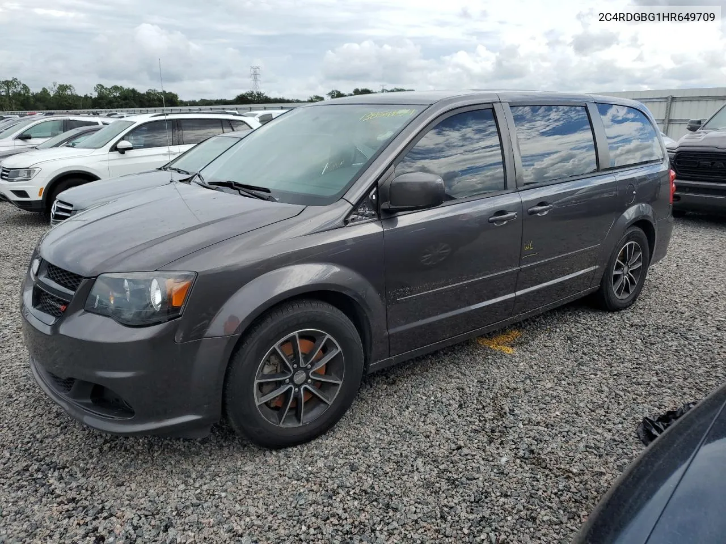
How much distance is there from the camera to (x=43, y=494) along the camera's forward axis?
8.05 ft

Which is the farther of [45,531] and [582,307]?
[582,307]

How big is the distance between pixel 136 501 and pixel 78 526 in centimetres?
24

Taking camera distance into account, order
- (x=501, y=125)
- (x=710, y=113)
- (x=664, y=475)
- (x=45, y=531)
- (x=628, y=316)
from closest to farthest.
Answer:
1. (x=664, y=475)
2. (x=45, y=531)
3. (x=501, y=125)
4. (x=628, y=316)
5. (x=710, y=113)

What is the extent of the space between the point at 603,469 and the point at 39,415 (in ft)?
9.72

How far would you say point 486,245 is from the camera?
3.33 meters

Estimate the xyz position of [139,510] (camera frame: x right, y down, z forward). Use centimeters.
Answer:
(-95, 102, 237)

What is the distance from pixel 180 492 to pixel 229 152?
233 cm

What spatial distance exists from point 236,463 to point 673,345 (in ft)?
10.4

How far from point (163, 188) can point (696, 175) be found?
303 inches

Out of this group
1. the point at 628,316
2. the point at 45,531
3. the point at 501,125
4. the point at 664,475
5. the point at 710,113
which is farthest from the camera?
the point at 710,113

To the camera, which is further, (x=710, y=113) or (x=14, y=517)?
(x=710, y=113)

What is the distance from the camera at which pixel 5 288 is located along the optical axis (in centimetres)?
536

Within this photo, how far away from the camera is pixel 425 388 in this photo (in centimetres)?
339

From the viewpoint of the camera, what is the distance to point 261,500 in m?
2.44

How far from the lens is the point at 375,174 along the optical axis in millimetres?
2910

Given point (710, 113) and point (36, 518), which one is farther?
point (710, 113)

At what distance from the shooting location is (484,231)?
330 cm

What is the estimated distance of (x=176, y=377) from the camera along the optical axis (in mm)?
2371

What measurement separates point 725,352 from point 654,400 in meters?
1.04

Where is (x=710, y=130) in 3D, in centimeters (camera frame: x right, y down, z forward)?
(536, -219, 859)

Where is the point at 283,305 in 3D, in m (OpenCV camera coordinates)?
(-0.37, 0.15, 2.60)

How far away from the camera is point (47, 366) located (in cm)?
255
